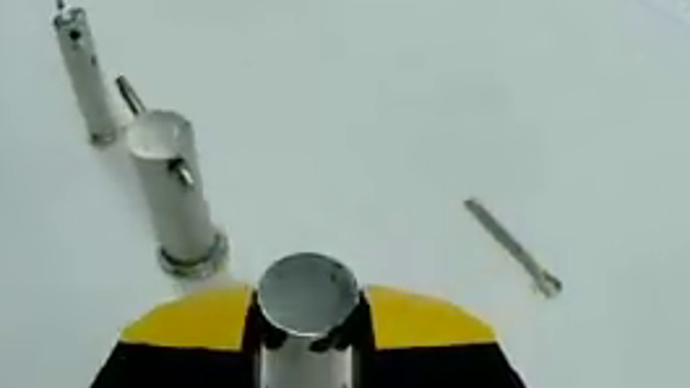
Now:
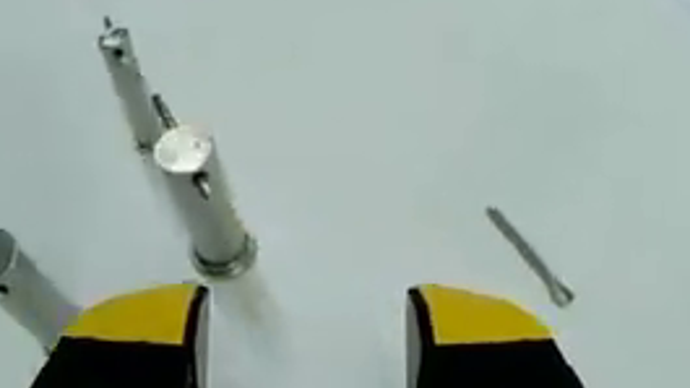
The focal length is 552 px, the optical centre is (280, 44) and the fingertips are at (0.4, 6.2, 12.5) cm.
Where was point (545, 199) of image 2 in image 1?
[518, 189]
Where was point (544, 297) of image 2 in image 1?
[526, 287]
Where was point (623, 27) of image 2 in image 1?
[583, 24]
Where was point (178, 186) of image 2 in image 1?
[148, 175]
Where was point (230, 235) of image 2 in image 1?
[200, 232]
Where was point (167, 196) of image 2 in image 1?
[133, 188]
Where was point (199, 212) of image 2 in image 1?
[168, 206]
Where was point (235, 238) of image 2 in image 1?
[205, 235]
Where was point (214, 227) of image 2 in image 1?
[184, 224]
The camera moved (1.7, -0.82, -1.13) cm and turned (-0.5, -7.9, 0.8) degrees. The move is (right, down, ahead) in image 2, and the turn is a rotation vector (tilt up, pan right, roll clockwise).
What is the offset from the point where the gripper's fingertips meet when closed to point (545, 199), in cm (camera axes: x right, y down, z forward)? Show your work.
Match in image 1: (518, 189)
Lens distortion: too large to triangulate
Estimated depth: about 20.3 cm
Right of the camera: about 10.9 cm
Down from the camera: about 6.4 cm
Offset = (right, down, depth) - fingertips = (10.9, 6.4, 20.3) - (0.4, 6.2, 12.5) = (10.5, 0.2, 7.8) cm
Between the fingers? no
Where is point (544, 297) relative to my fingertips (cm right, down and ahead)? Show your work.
Match in image 1: (526, 287)
Lens distortion: too large to triangulate
Estimated depth: about 17.0 cm
Right of the camera: about 9.7 cm
Down from the camera: about 9.3 cm
Offset = (right, down, depth) - fingertips = (9.7, 9.3, 17.0) - (0.4, 6.2, 12.5) = (9.3, 3.1, 4.5) cm
Between the fingers? no
